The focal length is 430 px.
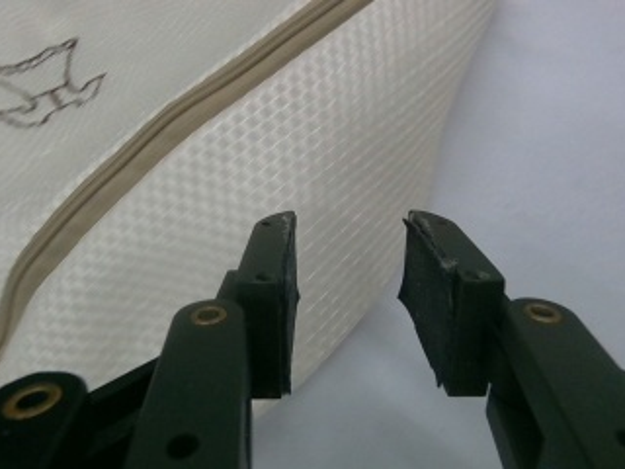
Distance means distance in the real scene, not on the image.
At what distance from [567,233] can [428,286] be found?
0.090 m

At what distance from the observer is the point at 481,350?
75 millimetres

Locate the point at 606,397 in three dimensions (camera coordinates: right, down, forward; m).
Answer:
(0.038, 0.021, 0.053)

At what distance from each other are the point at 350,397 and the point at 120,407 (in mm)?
88

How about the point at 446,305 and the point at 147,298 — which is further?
the point at 147,298

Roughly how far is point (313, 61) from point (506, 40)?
0.374 ft

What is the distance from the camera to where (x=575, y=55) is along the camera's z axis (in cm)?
17.6

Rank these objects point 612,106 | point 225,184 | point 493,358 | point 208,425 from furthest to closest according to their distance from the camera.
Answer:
1. point 612,106
2. point 225,184
3. point 493,358
4. point 208,425

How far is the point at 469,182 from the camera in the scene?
0.528 ft

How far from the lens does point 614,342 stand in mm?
127

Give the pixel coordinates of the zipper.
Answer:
(139,147)

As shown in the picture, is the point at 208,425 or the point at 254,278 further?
the point at 254,278

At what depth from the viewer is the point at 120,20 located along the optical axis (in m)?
0.252

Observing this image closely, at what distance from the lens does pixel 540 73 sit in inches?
6.93

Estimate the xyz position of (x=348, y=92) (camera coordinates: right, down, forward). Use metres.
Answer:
(0.011, -0.043, 0.128)

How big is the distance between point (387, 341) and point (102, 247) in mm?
93

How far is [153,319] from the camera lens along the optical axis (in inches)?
5.08

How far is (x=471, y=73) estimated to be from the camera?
0.185 metres
